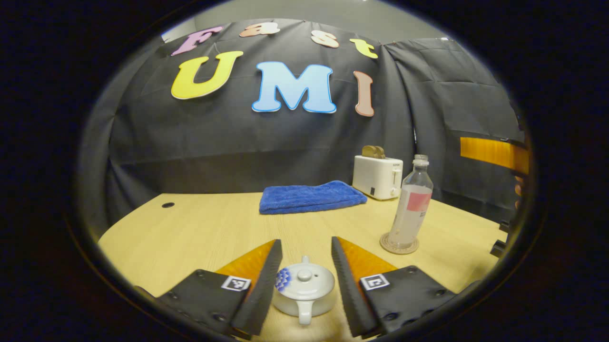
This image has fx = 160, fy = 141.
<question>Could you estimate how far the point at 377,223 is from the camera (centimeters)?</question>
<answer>36.8 centimeters</answer>
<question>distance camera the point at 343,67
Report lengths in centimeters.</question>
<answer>61.2 centimeters</answer>
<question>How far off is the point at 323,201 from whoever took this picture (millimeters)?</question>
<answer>481 millimeters</answer>
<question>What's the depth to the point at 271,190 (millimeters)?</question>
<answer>565 millimeters</answer>
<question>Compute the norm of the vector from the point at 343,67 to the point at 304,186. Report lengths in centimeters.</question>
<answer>75.6 centimeters</answer>
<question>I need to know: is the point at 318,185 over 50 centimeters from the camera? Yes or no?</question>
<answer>yes</answer>
